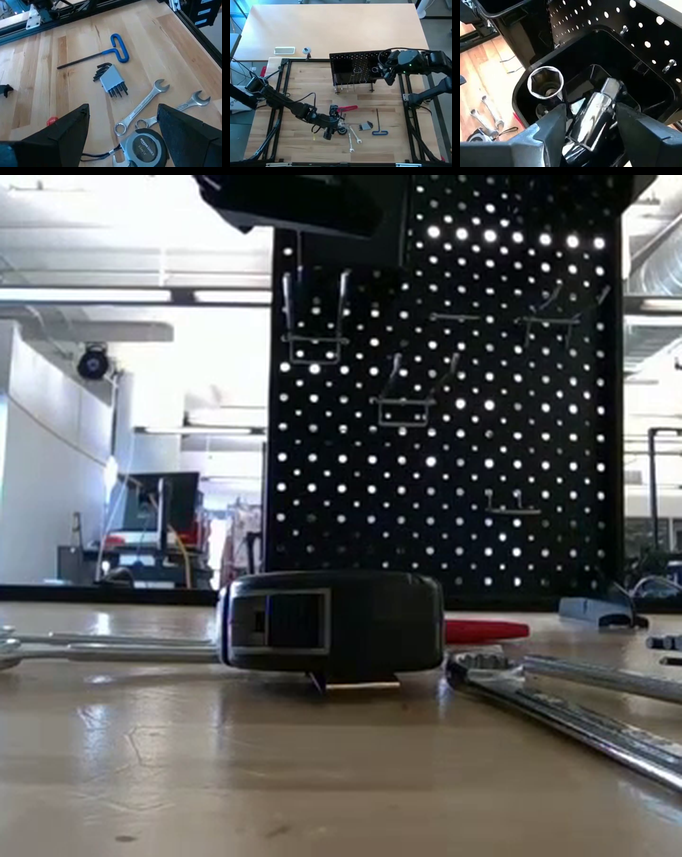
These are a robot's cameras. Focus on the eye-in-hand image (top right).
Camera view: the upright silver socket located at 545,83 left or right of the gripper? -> Left.
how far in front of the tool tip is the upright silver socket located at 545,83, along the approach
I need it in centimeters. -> 2.4 centimeters.
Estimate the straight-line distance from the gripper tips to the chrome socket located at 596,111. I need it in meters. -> 0.009 meters.
